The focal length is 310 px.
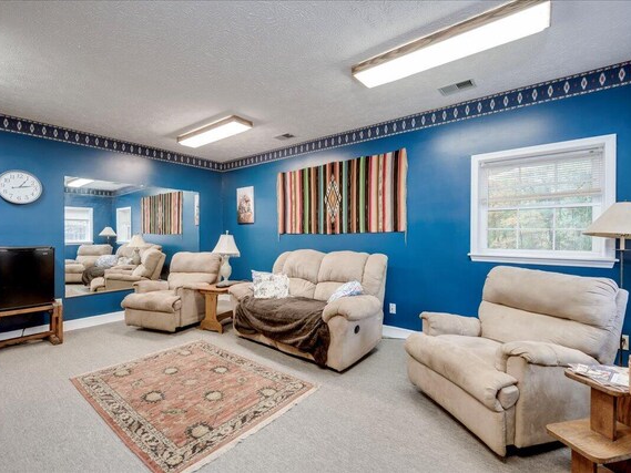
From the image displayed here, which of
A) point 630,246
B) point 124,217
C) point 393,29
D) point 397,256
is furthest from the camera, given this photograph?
point 124,217

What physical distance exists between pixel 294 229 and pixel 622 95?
3822 mm

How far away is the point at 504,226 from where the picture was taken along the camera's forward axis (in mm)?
3279

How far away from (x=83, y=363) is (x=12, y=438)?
116 cm

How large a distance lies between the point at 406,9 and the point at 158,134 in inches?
139

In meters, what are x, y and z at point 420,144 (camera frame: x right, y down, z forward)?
(1.25, -1.10, 3.69)

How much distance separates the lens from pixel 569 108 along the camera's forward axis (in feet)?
9.44

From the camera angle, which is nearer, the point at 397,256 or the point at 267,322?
the point at 267,322

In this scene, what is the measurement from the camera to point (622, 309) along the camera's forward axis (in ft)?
6.70

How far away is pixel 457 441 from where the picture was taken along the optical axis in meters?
1.91

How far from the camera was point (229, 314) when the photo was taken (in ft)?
13.7

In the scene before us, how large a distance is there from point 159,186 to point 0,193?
188cm

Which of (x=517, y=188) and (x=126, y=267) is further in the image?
(x=126, y=267)

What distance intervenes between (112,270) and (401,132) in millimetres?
4505

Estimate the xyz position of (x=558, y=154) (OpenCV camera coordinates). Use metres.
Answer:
(2.29, -0.78, 2.97)

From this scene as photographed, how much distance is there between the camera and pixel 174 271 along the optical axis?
4.68 m

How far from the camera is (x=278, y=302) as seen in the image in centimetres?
342

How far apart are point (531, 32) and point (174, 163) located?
4929 millimetres

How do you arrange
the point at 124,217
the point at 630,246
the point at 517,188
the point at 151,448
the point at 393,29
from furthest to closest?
the point at 124,217 > the point at 517,188 > the point at 630,246 > the point at 393,29 > the point at 151,448

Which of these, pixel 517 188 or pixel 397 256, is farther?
pixel 397 256

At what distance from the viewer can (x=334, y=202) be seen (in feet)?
14.4

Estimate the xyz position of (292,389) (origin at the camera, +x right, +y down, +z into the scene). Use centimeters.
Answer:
(-19, 125, 250)

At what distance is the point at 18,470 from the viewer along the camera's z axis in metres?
1.60
